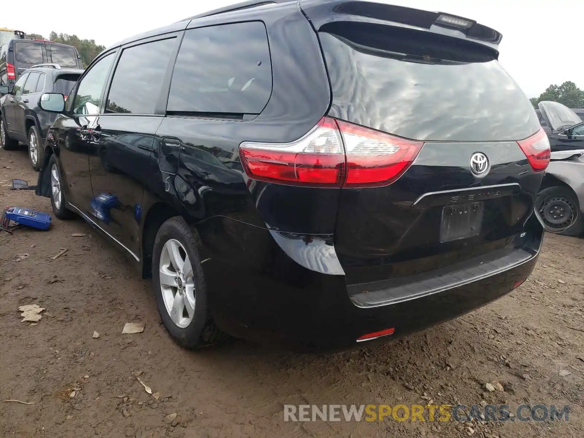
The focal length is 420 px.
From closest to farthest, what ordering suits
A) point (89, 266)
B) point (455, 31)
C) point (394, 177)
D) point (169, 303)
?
point (394, 177) → point (455, 31) → point (169, 303) → point (89, 266)

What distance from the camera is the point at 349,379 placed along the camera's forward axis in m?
2.33

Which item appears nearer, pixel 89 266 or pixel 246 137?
pixel 246 137

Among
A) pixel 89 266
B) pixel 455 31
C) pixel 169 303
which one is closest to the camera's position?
pixel 455 31

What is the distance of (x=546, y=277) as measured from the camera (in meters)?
3.93

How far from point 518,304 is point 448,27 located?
2.30 m

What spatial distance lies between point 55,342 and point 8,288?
0.95m

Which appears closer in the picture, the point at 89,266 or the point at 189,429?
the point at 189,429

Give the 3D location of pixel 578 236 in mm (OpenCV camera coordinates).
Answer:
(3529, 218, 5223)

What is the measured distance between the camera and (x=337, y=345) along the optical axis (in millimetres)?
1784

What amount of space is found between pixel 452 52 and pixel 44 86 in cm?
709

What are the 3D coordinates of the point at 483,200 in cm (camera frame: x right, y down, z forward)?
(91, -9, 201)

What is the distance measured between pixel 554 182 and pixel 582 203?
0.45m

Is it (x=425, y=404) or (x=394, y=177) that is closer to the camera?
(x=394, y=177)

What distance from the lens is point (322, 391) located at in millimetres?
2232

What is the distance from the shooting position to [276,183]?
1.66 metres

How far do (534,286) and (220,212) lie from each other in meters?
3.09

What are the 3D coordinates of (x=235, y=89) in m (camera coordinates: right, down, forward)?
(-0.28, -0.63, 2.06)

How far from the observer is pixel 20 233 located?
14.2ft

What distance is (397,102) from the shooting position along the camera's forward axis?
1.76 metres

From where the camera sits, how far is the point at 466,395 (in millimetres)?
2248

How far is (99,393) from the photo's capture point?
2.15 metres

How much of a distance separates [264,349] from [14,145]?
29.1ft
